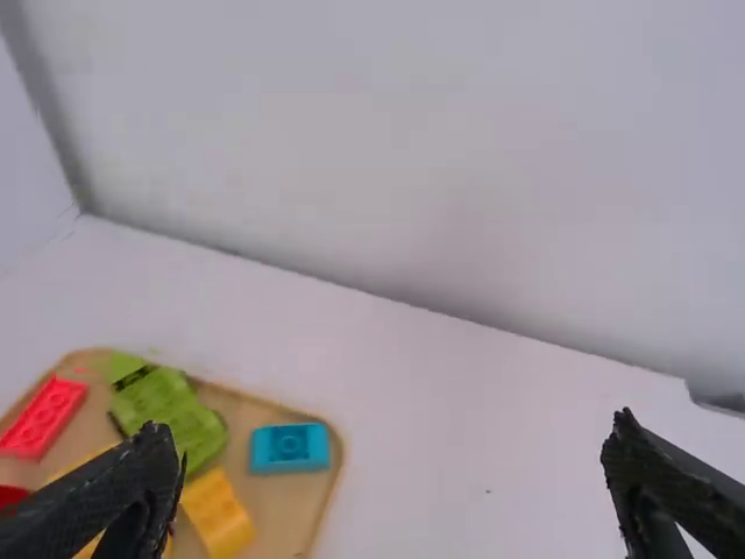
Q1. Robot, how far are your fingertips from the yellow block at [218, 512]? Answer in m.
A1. Around 0.277 meters

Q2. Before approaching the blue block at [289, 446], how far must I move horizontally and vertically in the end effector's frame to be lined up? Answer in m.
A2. Left by 0.074 meters, down by 0.198 meters

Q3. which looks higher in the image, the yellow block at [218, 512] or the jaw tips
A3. The jaw tips

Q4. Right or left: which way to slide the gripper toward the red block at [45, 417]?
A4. Left

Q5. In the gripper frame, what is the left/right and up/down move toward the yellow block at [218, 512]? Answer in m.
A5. Left by 0.115 meters, down by 0.208 meters

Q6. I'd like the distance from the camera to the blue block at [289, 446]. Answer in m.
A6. Around 0.355 meters

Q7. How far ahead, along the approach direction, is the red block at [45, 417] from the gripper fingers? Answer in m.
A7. Around 0.207 meters

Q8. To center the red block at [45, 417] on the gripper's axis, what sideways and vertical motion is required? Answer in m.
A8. Left by 0.271 meters, down by 0.182 meters

